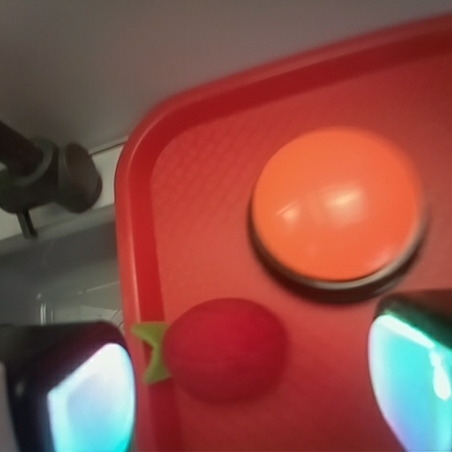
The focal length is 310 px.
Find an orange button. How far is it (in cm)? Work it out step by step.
Position in the image: (338, 195)
Edges: (251, 204), (424, 204)
Size in the image = 424 − 251 = 173 px
Real size ≈ 7.2 cm
Distance from the camera = focal length × real size / size in the image = 310 × 7.2 / 173 = 12.9 cm
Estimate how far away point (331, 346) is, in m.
0.15
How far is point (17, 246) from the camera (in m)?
0.22
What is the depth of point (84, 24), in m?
0.16
